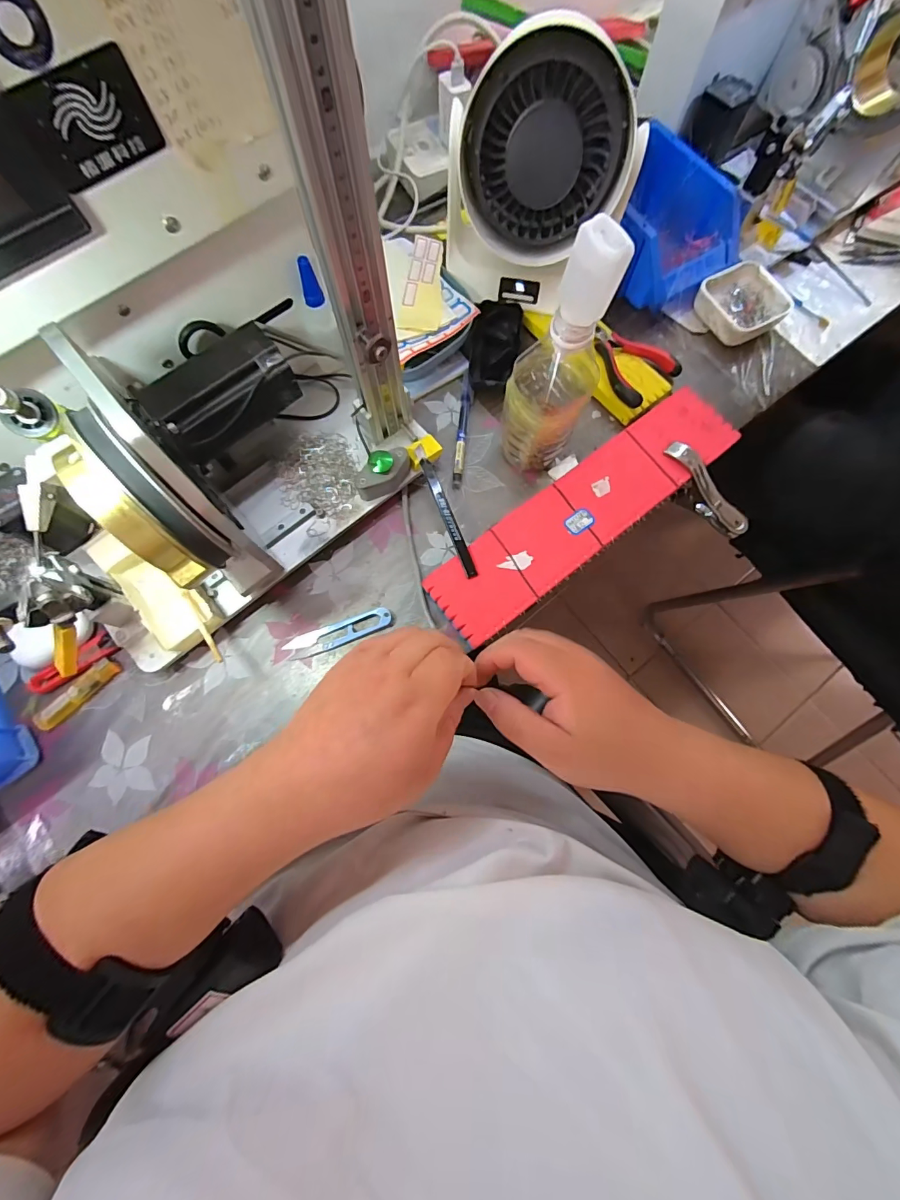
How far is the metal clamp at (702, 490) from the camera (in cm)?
44.5
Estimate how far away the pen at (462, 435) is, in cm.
46.6
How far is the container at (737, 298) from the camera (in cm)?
49.3
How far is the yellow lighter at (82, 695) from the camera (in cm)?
39.5
